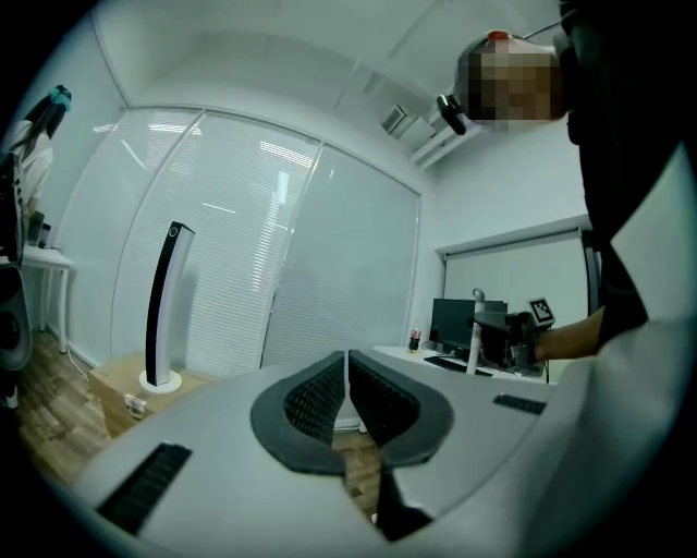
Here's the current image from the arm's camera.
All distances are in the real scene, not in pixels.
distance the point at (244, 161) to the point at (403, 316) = 177.0 cm
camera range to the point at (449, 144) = 123.3 cm
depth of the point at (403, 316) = 138.7 cm
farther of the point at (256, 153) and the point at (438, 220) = the point at (438, 220)
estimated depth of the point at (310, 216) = 110.3 cm
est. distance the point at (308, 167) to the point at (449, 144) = 142.6 cm
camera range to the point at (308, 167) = 111.3 cm
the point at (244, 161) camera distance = 92.2 cm
